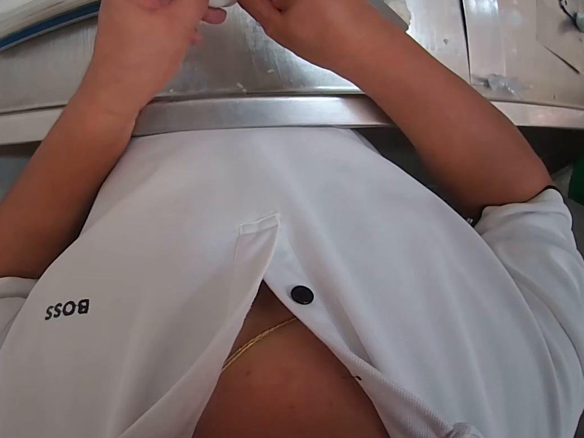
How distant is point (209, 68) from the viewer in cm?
38.6

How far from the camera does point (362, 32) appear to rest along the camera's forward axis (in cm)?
20.3

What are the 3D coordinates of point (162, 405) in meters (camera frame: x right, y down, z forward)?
(-0.042, 0.071, 0.107)

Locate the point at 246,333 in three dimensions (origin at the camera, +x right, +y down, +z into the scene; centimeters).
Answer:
(-2.0, 5.6, 16.0)

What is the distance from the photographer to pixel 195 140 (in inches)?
9.63

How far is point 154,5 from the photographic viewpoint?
0.180 metres

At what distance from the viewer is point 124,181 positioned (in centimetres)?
23.5

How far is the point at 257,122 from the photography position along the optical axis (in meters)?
0.268

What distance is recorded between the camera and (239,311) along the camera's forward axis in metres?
0.141

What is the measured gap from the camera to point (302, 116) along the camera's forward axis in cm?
27.7

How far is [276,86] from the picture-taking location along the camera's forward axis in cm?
40.9

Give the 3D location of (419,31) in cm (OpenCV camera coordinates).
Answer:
(20.0, -25.0, 41.7)
